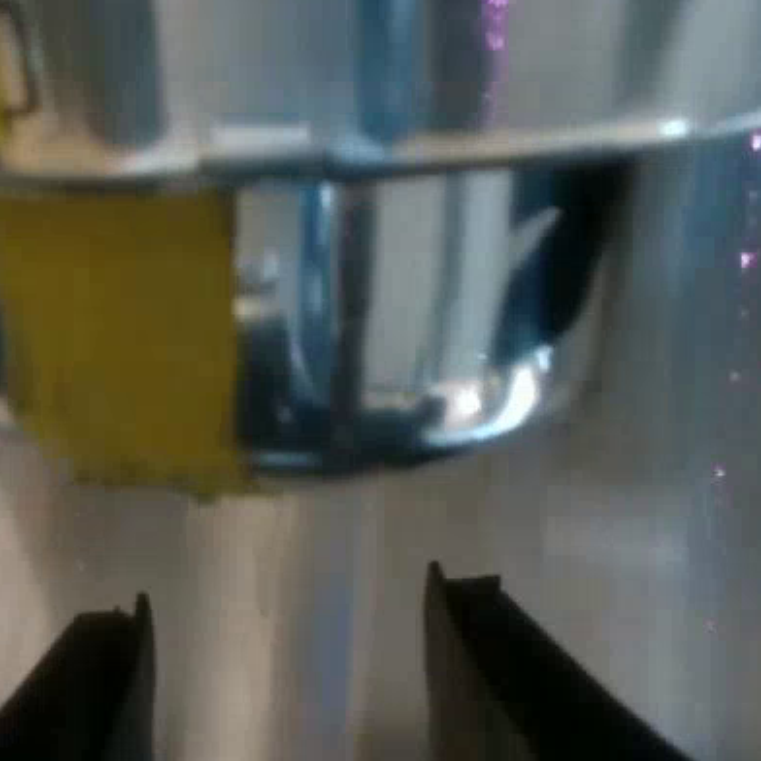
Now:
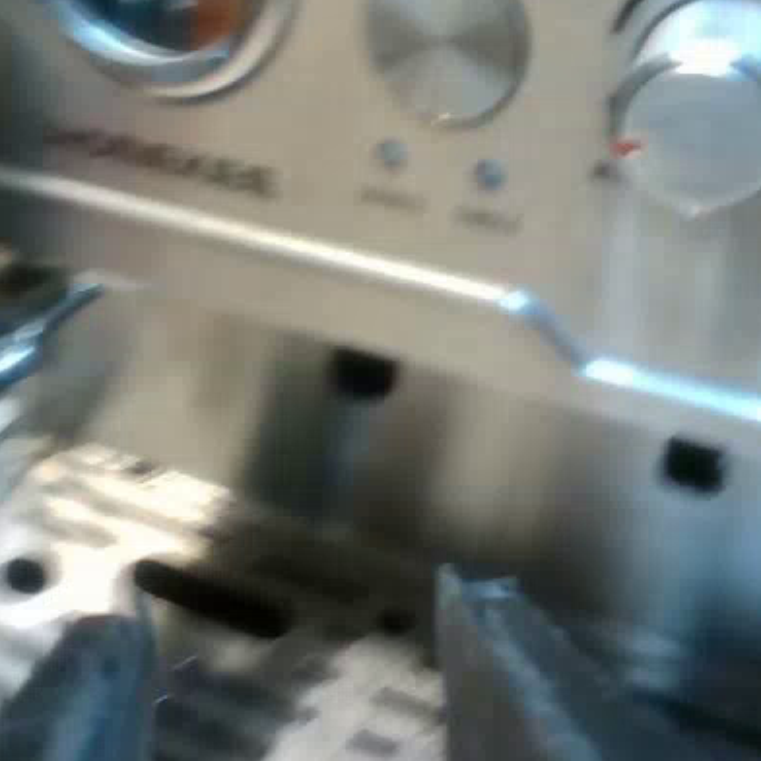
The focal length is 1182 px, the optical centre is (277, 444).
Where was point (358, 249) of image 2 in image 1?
out of view
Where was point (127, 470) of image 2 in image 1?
out of view
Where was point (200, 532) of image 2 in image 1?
out of view
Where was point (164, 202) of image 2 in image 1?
out of view
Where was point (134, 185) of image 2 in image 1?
out of view
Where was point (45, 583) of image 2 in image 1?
out of view
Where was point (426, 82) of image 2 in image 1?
out of view
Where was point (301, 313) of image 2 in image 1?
out of view
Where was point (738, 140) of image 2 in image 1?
out of view
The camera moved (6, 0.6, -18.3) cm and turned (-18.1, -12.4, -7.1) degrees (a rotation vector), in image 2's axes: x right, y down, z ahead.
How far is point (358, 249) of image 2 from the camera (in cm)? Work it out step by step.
In image 1: out of view, so can't triangulate
Depth by eye ≈ 17.3 cm
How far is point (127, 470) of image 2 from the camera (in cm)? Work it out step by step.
In image 1: out of view, so can't triangulate
Depth by eye ≈ 41.3 cm
